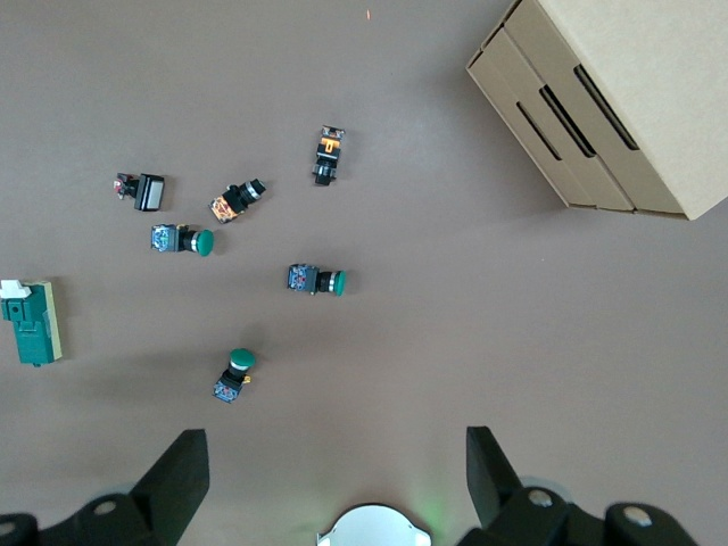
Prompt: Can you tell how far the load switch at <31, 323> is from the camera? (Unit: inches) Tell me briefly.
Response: Relative to the camera, the load switch at <31, 323> sits at a depth of 25 in.

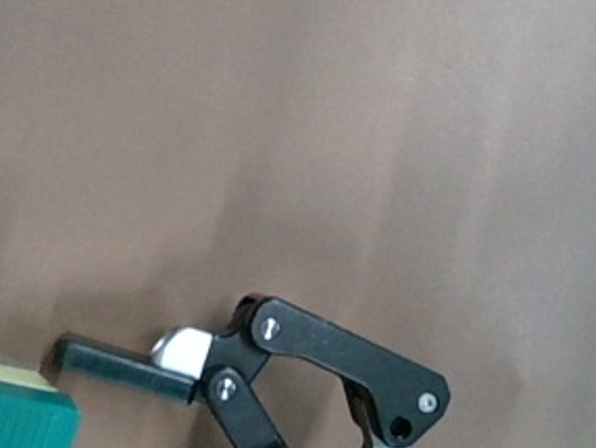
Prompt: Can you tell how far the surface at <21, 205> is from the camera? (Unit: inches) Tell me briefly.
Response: Relative to the camera, the surface at <21, 205> sits at a depth of 8 in.

